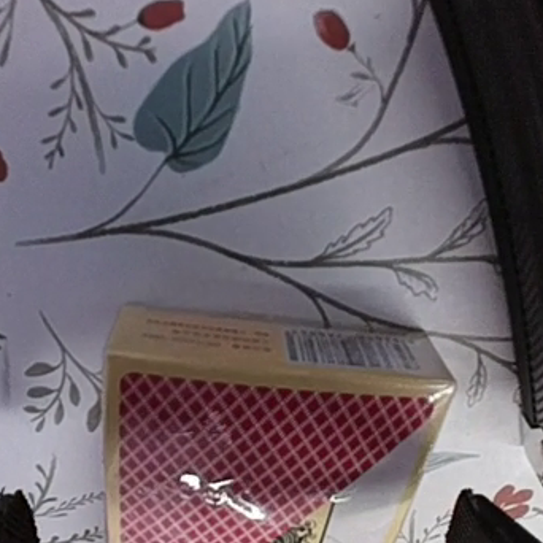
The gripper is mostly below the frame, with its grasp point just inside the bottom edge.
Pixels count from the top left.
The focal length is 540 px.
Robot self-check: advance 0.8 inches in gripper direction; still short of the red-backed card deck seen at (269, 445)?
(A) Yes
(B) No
(B)
